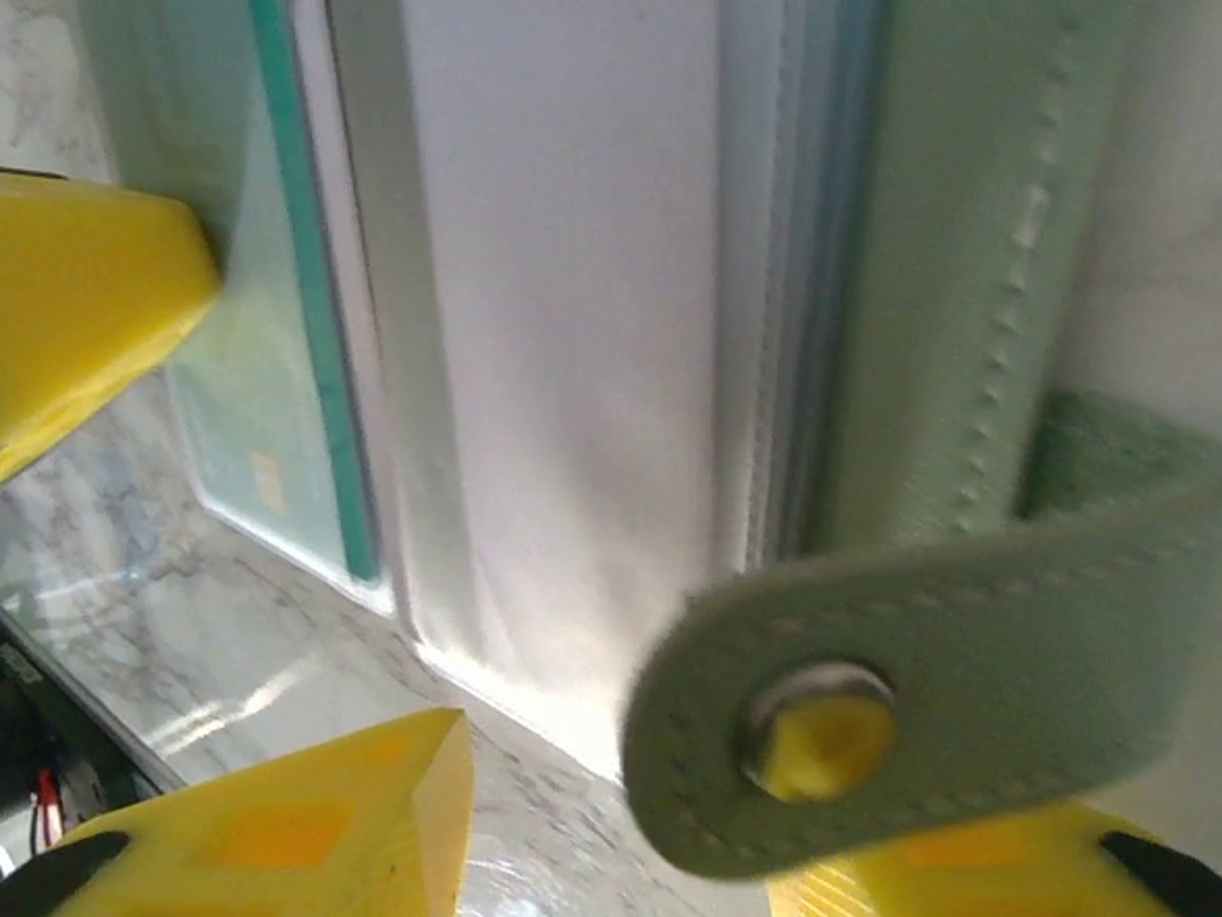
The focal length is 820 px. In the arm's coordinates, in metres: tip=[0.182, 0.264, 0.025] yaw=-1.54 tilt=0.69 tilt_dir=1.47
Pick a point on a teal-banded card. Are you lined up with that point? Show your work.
Teal-banded card: at (258, 346)
Where the gripper would land if it went straight down: (637, 735)
Error right in the image ~ -0.069 m
Error up in the image ~ 0.037 m
Image right, in the arm's axes = (cos(yaw), sin(yaw)) = (cos(-1.54), sin(-1.54)) = (0.031, -1.000)
Image up, in the arm's axes = (-sin(yaw), cos(yaw)) = (1.000, 0.031)
Move = error right * image right + error up * image up = -0.069 * (0.031, -1.000) + 0.037 * (1.000, 0.031) = (0.035, 0.070) m
Goal = tip + move = (0.182, 0.264) + (0.035, 0.070) = (0.217, 0.334) m
Length of the move = sqrt(0.035**2 + 0.070**2) = 0.078 m
Lined up (within 0.02 m)? 0.078 >= 0.02, so no
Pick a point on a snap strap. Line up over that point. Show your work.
Snap strap: at (882, 701)
Where the gripper would land if it went straight down: (637, 735)
Error right in the image ~ 0.033 m
Error up in the image ~ 0.031 m
Image right, in the arm's axes = (cos(yaw), sin(yaw)) = (cos(-1.54), sin(-1.54)) = (0.031, -1.000)
Image up, in the arm's axes = (-sin(yaw), cos(yaw)) = (1.000, 0.031)
Move = error right * image right + error up * image up = 0.033 * (0.031, -1.000) + 0.031 * (1.000, 0.031) = (0.032, -0.032) m
Goal = tip + move = (0.182, 0.264) + (0.032, -0.032) = (0.214, 0.232) m
Length of the move = sqrt(0.032**2 + (-0.032)**2) = 0.045 m
Lined up already (within 0.02 m)? 0.045 >= 0.02, so no
